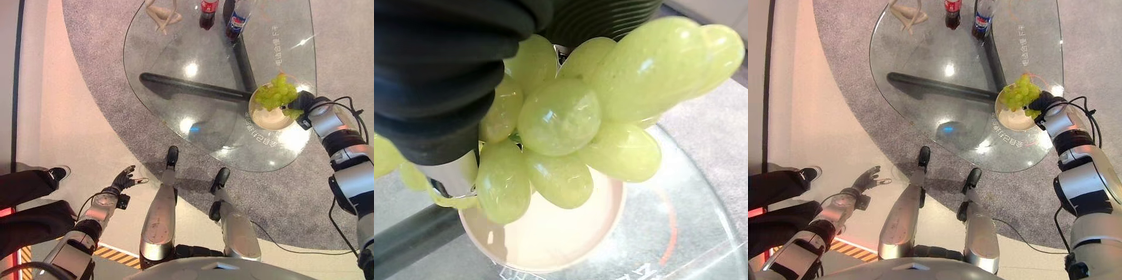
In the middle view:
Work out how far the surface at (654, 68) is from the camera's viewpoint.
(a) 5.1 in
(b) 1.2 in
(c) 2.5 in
c
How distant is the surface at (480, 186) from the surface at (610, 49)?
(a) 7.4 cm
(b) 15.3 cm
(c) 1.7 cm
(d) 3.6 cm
a
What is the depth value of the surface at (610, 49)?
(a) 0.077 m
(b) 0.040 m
a
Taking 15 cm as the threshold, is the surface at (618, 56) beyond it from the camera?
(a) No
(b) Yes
a
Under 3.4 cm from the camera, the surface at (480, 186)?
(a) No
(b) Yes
a
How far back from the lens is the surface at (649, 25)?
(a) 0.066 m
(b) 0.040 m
a
